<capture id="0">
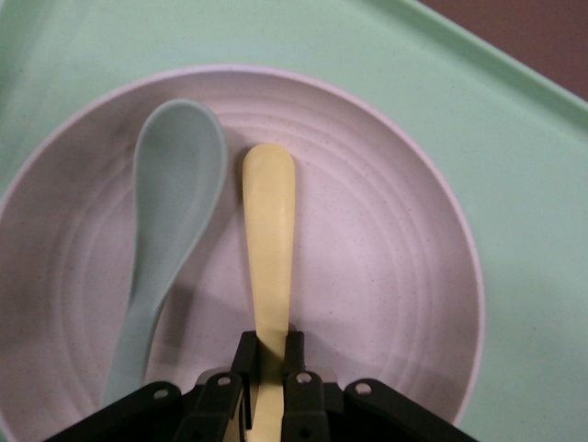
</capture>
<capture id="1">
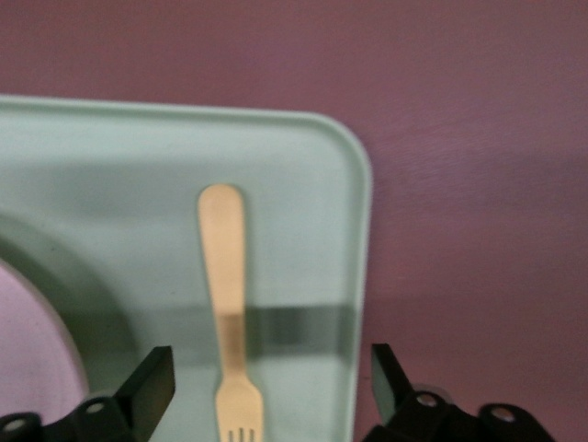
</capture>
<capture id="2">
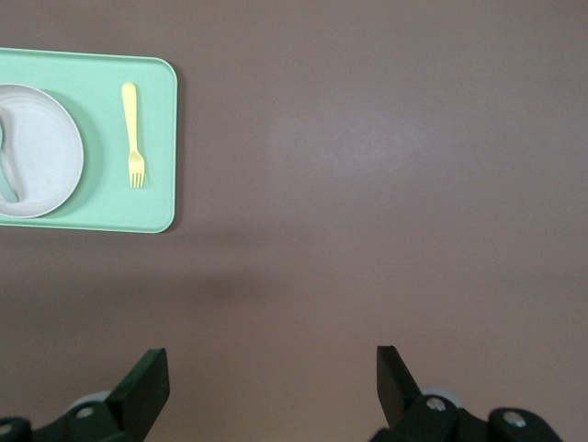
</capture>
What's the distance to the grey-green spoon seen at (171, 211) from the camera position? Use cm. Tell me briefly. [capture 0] Approximately 14.3 cm.
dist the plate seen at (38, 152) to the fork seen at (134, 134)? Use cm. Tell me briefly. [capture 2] Roughly 15.4 cm in a straight line.
